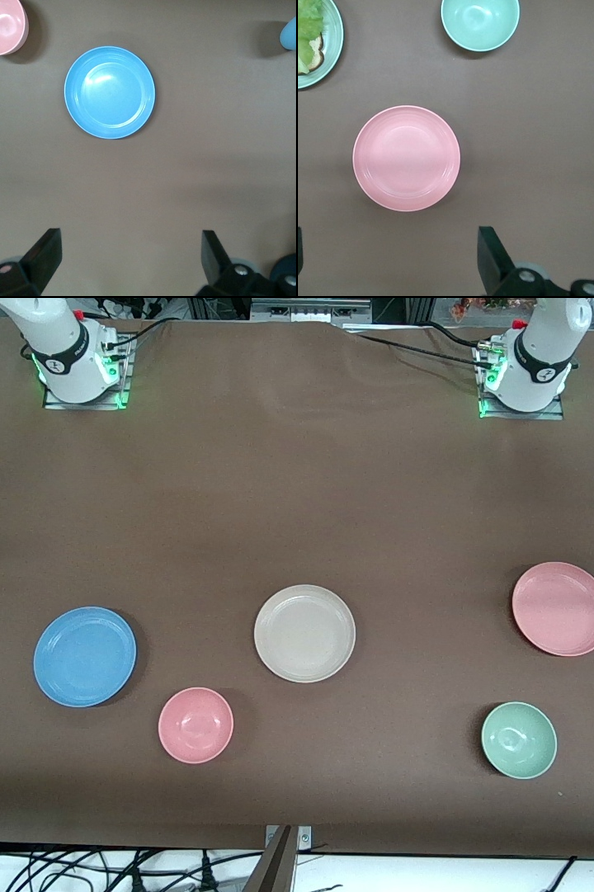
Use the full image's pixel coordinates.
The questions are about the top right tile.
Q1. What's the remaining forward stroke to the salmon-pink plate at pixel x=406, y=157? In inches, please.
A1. 15.7 in

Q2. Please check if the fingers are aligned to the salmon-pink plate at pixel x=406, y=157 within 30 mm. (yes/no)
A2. no

